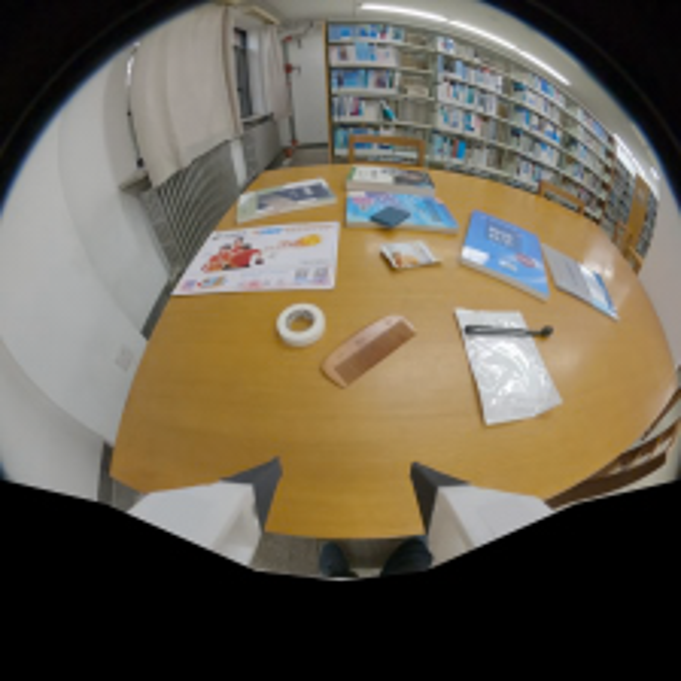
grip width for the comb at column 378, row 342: 41 millimeters
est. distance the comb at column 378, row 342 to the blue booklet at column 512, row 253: 402 millimeters
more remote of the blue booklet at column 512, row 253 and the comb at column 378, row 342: the blue booklet
